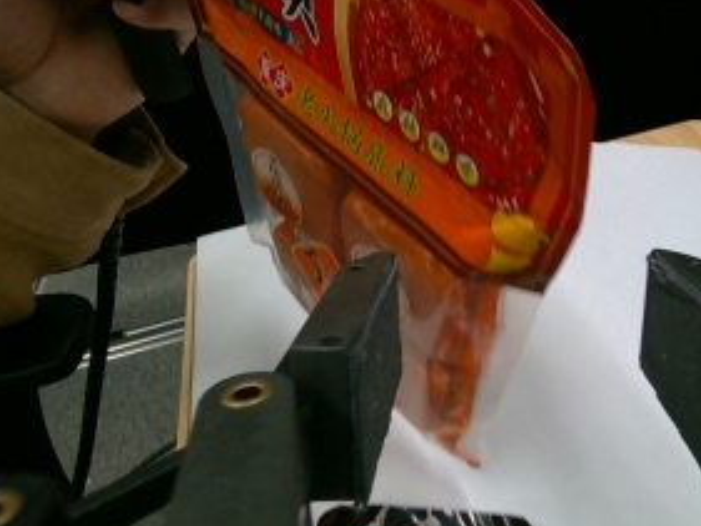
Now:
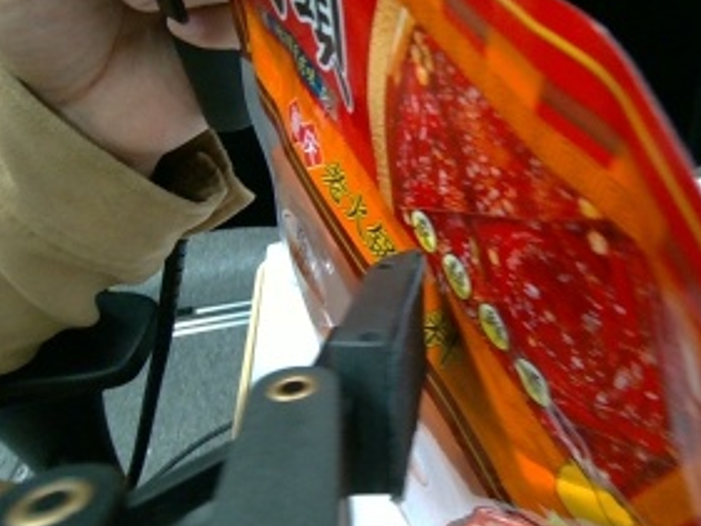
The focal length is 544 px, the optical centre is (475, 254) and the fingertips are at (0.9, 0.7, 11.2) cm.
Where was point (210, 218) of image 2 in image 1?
[149, 186]
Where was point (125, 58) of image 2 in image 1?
[68, 40]
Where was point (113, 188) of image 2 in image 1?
[59, 156]
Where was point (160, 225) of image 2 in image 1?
[105, 192]
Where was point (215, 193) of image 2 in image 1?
[152, 162]
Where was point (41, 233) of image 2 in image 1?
out of view
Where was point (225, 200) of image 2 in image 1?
[162, 169]
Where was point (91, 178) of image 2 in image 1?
[37, 148]
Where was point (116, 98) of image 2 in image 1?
[59, 76]
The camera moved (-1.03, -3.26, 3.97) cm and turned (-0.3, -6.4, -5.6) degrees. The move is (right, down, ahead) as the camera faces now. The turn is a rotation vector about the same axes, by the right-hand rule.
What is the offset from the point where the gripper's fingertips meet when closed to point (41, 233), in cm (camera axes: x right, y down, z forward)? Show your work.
Same point in image 1: out of view, so can't triangulate
Depth ≈ 25.6 cm
Right of the camera ≈ -20.7 cm
Down from the camera ≈ -1.0 cm
From the fingertips = (right, down, depth) - fingertips = (-20.7, -1.0, 25.6) - (0.9, 0.7, 11.2) = (-21.6, -1.7, 14.4) cm
Would the fingertips close on that exact spot? no
